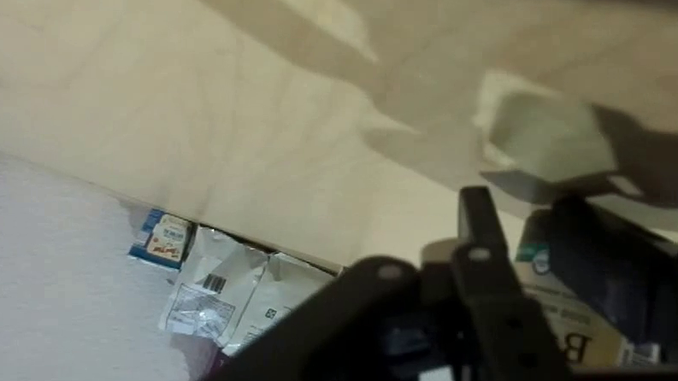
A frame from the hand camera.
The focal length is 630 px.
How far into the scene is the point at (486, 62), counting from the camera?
106 millimetres or so.

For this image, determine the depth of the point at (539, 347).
It's about 90 millimetres away.

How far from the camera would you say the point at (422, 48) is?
Depth: 111 millimetres.

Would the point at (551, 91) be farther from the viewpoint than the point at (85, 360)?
No

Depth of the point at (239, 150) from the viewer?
270 millimetres from the camera.

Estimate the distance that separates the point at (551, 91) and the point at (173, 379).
My estimate is 1106 millimetres.

